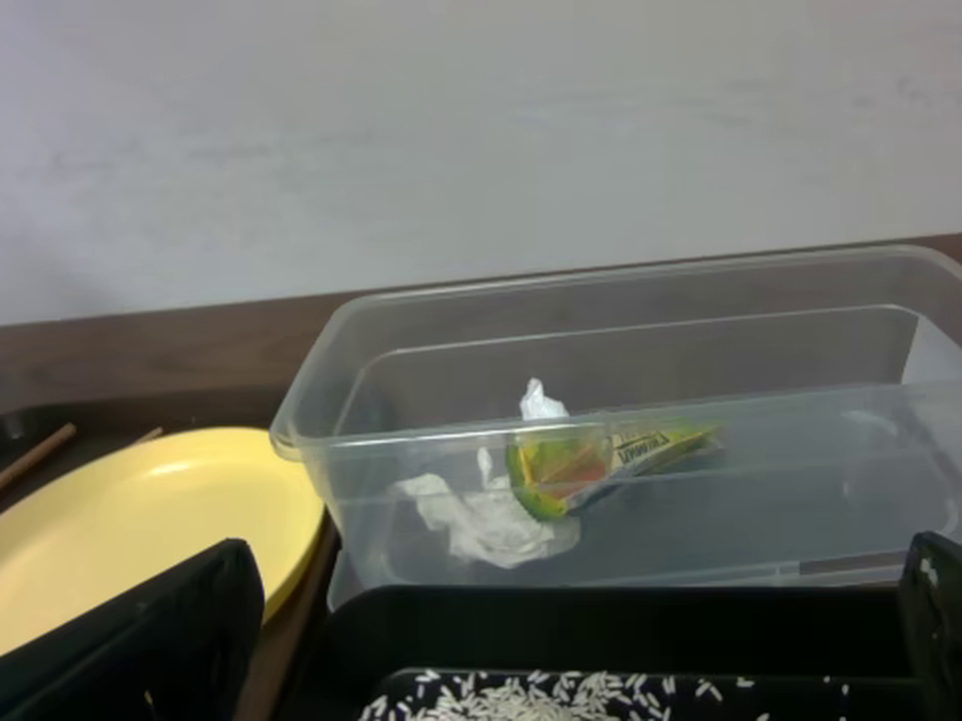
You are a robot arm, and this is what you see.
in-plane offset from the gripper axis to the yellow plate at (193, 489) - left by 0.223m and down by 0.159m
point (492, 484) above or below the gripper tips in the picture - above
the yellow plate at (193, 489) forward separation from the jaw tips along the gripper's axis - 0.242m
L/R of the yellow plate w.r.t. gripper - left
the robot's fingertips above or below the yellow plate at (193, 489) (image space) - below
